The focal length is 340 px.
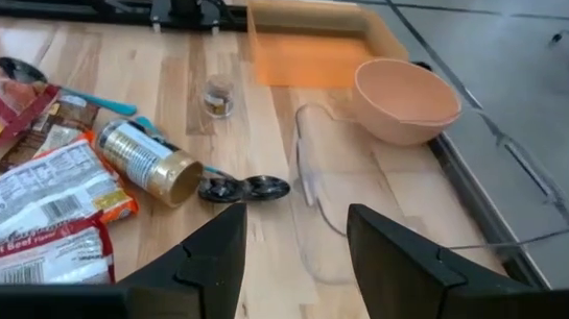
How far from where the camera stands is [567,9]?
362.3cm

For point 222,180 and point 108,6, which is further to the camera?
point 108,6

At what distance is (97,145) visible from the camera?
365 mm

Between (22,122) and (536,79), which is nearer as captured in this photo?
(22,122)

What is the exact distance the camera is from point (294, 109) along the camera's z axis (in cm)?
52.8

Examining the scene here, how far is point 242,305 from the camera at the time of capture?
31.8cm

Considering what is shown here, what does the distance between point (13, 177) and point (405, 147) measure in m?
0.489

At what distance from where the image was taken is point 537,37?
3.083 meters

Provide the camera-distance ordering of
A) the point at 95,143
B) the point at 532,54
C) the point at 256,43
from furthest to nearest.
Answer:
the point at 532,54, the point at 256,43, the point at 95,143

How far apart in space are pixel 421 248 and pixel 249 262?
11.58 inches

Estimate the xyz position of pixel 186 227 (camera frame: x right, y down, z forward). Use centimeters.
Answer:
(-10.6, 7.4, 36.1)

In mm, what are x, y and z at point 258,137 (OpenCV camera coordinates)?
(-37, -31, 474)

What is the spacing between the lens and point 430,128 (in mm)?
444

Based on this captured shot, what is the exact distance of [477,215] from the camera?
0.437m

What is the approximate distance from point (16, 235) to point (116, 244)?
0.278 feet

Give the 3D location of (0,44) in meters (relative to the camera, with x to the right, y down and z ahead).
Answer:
(-0.450, -0.183, 0.511)

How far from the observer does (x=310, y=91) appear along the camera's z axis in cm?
56.9

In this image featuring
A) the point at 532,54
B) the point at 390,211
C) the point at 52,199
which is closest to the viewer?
the point at 52,199

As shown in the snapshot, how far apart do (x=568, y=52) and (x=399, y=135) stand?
11.357 feet

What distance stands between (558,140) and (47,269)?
260.3 centimetres

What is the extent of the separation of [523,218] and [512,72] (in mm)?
2655

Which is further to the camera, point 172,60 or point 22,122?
point 172,60

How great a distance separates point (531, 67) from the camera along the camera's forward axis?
2.687m
